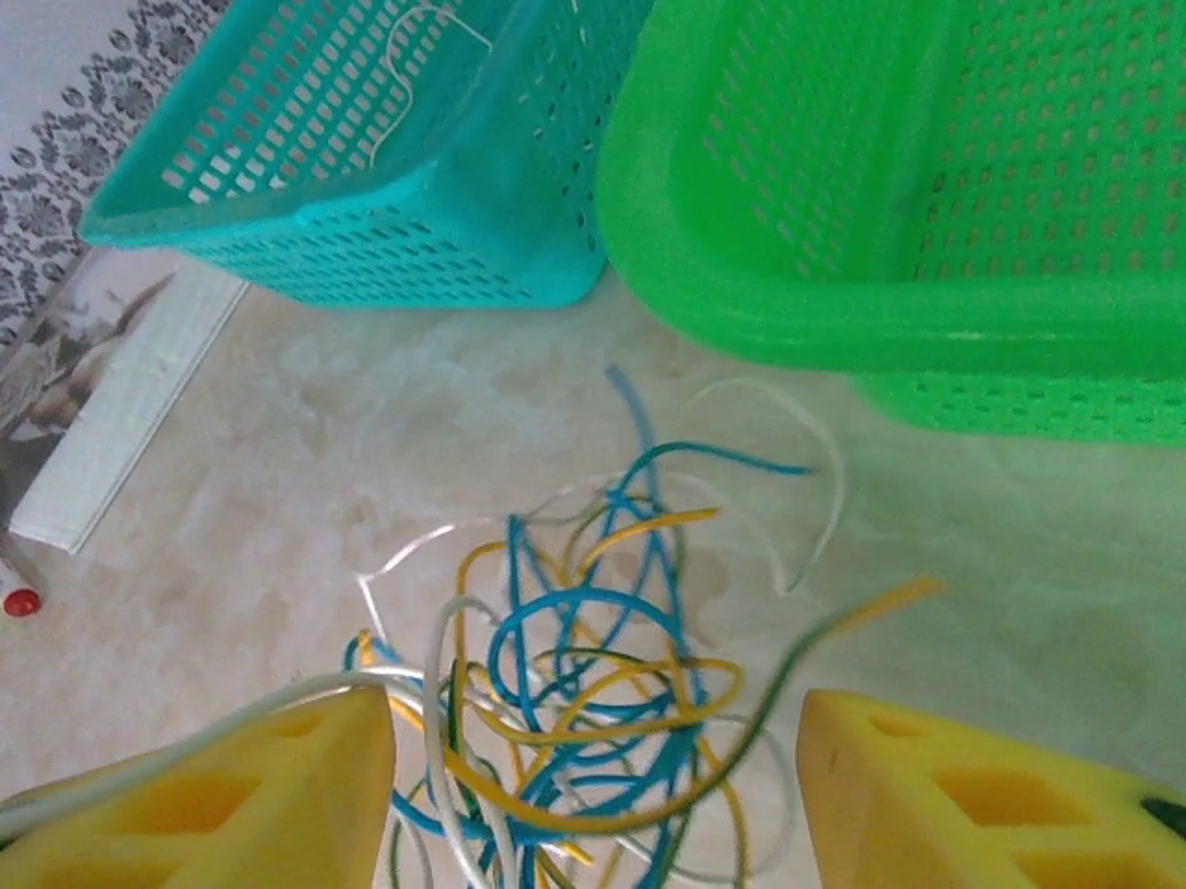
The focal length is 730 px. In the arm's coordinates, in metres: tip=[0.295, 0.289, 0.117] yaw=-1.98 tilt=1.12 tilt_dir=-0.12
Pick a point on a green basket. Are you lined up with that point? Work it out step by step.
Green basket: at (916, 195)
Spot straight below the gripper: (822, 818)
Offset right in the image ≈ 0.064 m
Offset up in the image ≈ 0.173 m
Image right, in the arm's axes = (cos(yaw), sin(yaw)) = (cos(-1.98), sin(-1.98)) = (-0.398, -0.917)
Image up, in the arm's axes = (-sin(yaw), cos(yaw)) = (0.917, -0.398)
Move = offset right × image right + offset up × image up = 0.064 × (-0.398, -0.917) + 0.173 × (0.917, -0.398) = (0.133, -0.128) m
Target = tip + move = (0.295, 0.289) + (0.133, -0.128) = (0.428, 0.161) m
Length of the move = √(0.133² + (-0.128)²) = 0.185 m
Lined up (within 0.02 m)? 0.185 ≥ 0.02, so no
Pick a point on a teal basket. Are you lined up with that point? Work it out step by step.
Teal basket: at (454, 112)
Spot straight below the gripper: (822, 818)
Offset right in the image ≈ -0.038 m
Offset up in the image ≈ 0.159 m
Image right, in the arm's axes = (cos(yaw), sin(yaw)) = (cos(-1.98), sin(-1.98)) = (-0.398, -0.917)
Image up, in the arm's axes = (-sin(yaw), cos(yaw)) = (0.917, -0.398)
Move = offset right × image right + offset up × image up = -0.038 × (-0.398, -0.917) + 0.159 × (0.917, -0.398) = (0.161, -0.028) m
Target = tip + move = (0.295, 0.289) + (0.161, -0.028) = (0.456, 0.261) m
Length of the move = √(0.161² + (-0.028)²) = 0.163 m
Lined up (within 0.02 m)? 0.163 ≥ 0.02, so no
